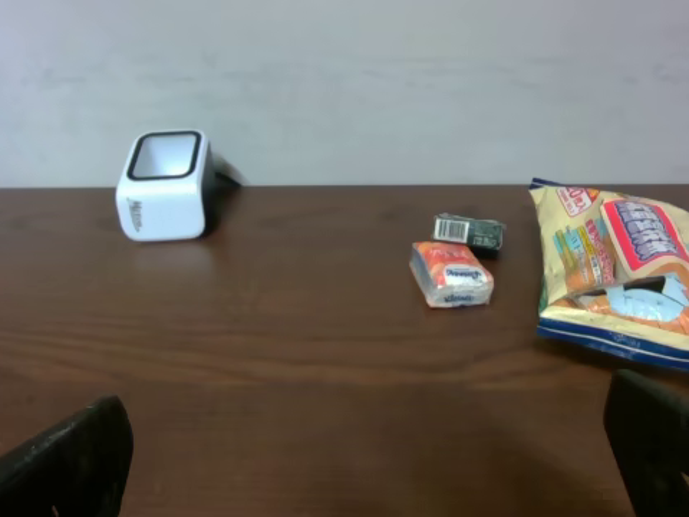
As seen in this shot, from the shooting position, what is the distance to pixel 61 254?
494mm

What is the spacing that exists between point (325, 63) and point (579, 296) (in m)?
0.40

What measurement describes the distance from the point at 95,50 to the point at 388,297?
1.515 ft

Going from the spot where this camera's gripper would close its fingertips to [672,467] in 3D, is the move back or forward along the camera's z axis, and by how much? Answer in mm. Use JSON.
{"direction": "back", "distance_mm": 19}

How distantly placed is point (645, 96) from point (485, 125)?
18.9cm

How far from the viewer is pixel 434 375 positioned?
328 mm

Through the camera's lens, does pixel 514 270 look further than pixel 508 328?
Yes

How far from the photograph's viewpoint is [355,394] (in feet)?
1.04

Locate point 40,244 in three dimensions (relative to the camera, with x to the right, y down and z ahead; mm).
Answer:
(-334, -15, 517)

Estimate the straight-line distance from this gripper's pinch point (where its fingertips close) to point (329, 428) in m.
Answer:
0.21

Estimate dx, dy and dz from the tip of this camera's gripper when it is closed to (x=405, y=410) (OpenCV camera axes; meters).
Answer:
(0.038, 0.064, 0.209)

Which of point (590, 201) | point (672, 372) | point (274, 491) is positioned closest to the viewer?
point (274, 491)

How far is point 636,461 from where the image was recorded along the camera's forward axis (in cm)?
8.3

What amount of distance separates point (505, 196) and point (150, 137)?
1.414 ft

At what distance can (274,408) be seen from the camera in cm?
31.0

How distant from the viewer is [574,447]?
274mm

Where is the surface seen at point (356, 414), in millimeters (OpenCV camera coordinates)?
(8, 101, 303)

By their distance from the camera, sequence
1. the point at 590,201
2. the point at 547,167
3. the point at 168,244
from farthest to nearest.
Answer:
the point at 547,167
the point at 168,244
the point at 590,201

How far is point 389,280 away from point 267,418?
177 millimetres

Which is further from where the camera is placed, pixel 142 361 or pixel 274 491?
pixel 142 361

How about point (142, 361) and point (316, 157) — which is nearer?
point (142, 361)

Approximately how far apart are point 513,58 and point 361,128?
195mm

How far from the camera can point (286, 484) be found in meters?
0.26

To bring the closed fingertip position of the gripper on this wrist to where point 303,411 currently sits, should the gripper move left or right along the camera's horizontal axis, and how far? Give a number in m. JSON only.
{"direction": "left", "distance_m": 0.029}

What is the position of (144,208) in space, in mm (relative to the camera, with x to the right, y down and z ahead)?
(-205, -51, 482)

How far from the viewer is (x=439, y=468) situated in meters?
0.27

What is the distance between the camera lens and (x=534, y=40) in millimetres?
520
